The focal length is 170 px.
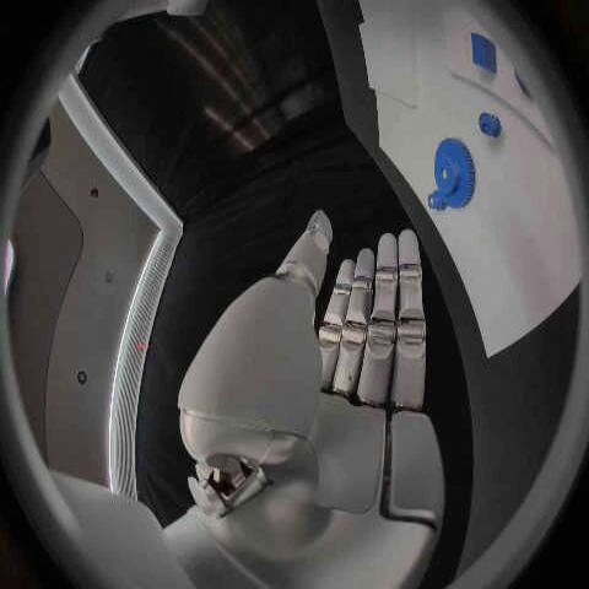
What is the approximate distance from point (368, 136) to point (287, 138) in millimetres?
821

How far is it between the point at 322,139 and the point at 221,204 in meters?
0.966

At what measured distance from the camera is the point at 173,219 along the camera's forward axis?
5.538ft

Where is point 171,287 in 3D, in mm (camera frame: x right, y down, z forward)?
(-1349, -79, 1516)

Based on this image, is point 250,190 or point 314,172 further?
point 250,190

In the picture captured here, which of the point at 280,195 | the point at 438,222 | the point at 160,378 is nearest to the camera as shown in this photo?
the point at 438,222

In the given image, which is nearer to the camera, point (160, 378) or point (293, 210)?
point (293, 210)

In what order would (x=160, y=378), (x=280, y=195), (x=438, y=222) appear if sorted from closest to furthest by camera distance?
(x=438, y=222), (x=280, y=195), (x=160, y=378)

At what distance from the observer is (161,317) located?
1483mm

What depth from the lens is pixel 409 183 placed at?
0.738 ft

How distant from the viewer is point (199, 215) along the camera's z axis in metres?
1.569

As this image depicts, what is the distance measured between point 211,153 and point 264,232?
0.734 metres

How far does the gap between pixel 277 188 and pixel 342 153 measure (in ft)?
1.444

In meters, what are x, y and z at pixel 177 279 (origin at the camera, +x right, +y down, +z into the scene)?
(-1.224, -0.146, 1.471)

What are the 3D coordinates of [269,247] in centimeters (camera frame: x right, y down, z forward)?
(-14.7, -21.7, 89.4)

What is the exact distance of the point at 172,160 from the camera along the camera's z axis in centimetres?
101.3

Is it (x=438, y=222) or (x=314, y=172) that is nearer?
(x=438, y=222)

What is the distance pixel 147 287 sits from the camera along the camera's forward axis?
1.486m

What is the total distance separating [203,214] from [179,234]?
0.584m

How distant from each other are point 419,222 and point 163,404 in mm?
1810

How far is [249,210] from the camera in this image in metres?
1.076

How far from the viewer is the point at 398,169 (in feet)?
0.805

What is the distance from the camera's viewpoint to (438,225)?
18.5cm
